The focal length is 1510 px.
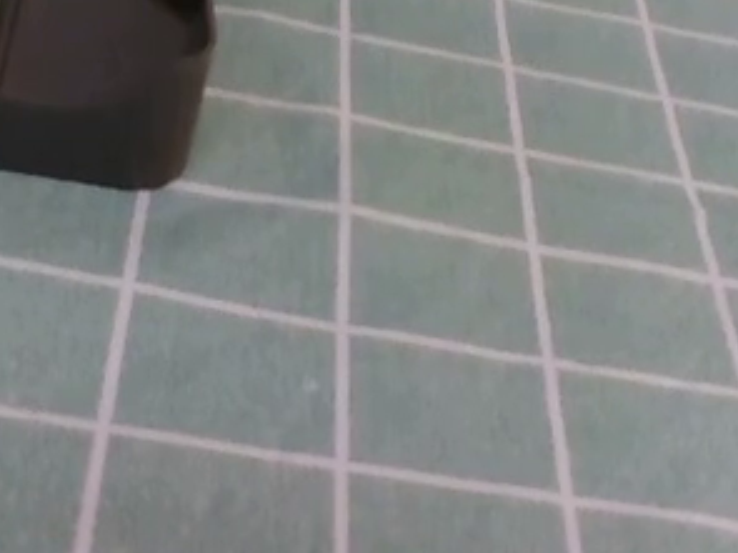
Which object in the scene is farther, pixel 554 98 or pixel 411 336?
pixel 554 98

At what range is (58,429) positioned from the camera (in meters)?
0.301

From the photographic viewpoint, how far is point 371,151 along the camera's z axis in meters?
0.393

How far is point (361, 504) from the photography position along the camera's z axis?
0.306m

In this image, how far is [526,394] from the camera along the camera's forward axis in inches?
13.45

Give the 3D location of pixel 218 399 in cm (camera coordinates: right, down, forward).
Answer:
(-3.1, 2.6, 31.7)

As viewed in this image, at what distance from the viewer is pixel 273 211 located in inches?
14.37

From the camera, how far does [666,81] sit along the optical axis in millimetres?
455

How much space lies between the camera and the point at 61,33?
396mm

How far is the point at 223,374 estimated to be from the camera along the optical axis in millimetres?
322

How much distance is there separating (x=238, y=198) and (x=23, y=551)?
4.55 inches

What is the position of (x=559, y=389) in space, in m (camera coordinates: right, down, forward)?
(0.043, 0.026, 0.346)

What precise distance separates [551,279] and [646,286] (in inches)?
1.03

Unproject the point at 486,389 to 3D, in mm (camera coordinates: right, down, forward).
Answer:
(26, 25, 340)

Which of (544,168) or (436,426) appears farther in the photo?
(544,168)

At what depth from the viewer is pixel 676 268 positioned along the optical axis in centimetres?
39.0

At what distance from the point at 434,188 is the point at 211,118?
6.0 centimetres

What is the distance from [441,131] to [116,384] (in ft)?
0.438

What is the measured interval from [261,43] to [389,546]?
16.8 centimetres

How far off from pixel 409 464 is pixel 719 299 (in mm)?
110

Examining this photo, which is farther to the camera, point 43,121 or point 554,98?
point 554,98
